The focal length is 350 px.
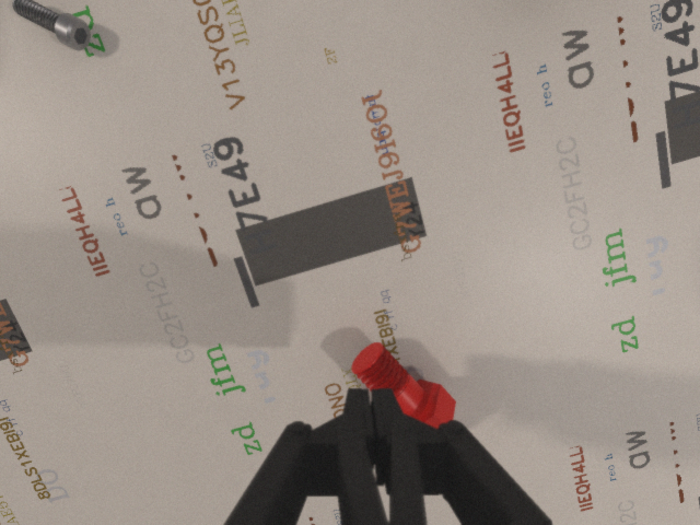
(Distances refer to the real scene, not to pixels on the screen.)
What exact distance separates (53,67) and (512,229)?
0.733 ft

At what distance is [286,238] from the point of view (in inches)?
6.82

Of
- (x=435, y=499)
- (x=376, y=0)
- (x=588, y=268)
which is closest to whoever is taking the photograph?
(x=376, y=0)

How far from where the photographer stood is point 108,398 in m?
0.188

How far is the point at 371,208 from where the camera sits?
17.1 cm

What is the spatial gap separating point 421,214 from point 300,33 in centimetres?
9.8

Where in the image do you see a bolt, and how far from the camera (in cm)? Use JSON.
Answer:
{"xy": [406, 389], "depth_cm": 16.4}

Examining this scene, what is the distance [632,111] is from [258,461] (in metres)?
0.258

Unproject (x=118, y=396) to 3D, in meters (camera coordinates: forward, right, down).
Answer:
(0.188, -0.123, 0.071)

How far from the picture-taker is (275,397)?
0.622ft

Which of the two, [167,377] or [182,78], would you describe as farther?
[167,377]

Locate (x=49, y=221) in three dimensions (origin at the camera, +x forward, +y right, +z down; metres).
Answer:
(0.170, -0.144, -0.020)

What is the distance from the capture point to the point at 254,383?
0.616 feet

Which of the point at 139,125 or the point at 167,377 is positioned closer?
the point at 139,125

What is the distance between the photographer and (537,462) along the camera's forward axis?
200mm

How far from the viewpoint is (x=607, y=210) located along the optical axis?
17.3 centimetres

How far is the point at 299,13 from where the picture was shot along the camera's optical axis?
0.154m

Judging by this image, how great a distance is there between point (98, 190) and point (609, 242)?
0.249 m
